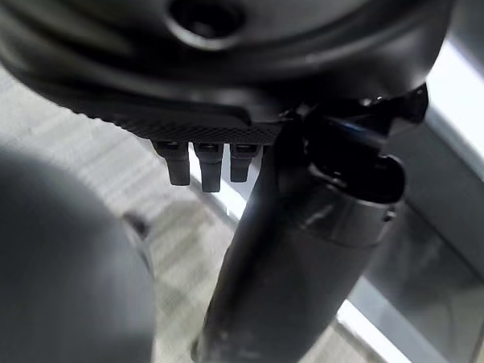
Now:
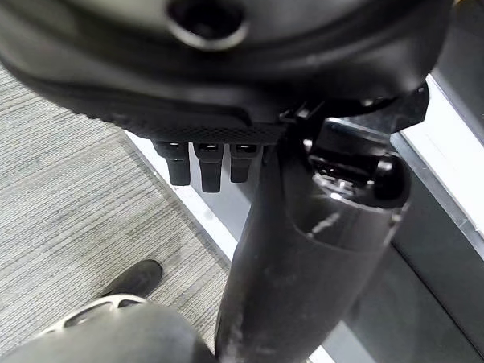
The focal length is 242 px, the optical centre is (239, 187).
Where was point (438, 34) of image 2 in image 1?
on the gripper
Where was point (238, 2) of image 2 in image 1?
on the gripper
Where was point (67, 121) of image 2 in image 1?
hidden
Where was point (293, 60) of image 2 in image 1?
on the gripper
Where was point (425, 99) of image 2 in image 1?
on the gripper
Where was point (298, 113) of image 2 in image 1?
on the gripper
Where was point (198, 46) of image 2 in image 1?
on the gripper
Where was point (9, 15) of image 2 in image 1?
on the gripper
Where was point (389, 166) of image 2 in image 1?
on the gripper
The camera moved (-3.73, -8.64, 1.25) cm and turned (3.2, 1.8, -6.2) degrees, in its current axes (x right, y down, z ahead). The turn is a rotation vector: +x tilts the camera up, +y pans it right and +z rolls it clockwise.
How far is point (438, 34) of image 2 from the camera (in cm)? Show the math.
Same point in image 1: it moves with the camera, so can't triangulate
Depth ~ 4.4 cm
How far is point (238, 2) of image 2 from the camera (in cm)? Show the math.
Same point in image 1: it moves with the camera, so can't triangulate
Depth ~ 4.1 cm
